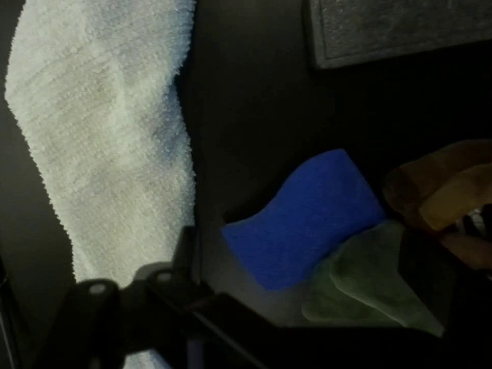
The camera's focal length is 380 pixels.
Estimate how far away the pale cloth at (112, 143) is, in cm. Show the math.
Real size ≈ 11.5 cm
Edges: (27, 143), (189, 143)
Size in the image = 189 - 27 = 162 px
Depth = focal length · real size / size in the image = 380 · 11.5 / 162 = 27.0 cm
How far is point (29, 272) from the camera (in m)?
0.34
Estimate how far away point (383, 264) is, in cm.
26.2
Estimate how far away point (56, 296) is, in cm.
34.1
